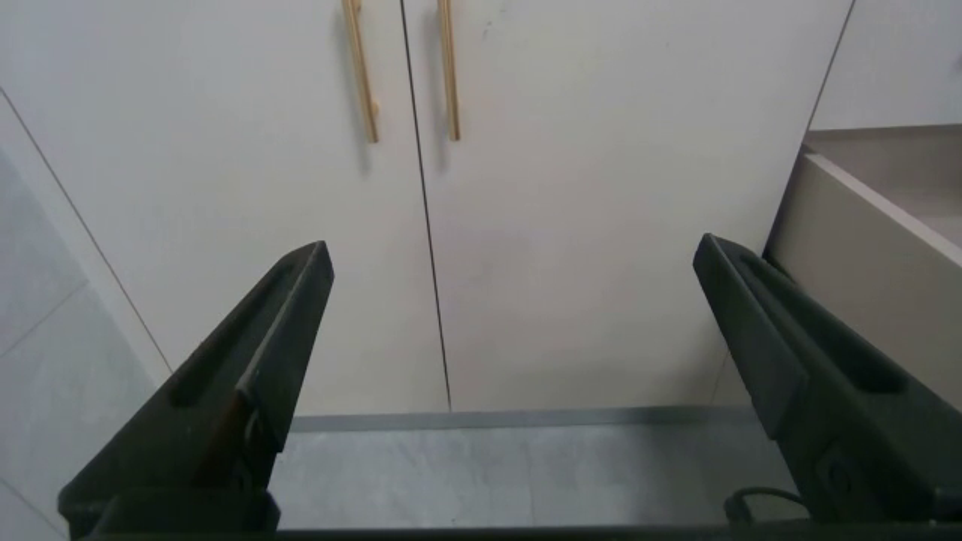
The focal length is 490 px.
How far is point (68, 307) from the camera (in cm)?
57.2
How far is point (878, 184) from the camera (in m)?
0.610
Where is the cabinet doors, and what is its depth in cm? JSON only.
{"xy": [602, 196], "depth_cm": 54.2}
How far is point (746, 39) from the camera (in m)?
0.446
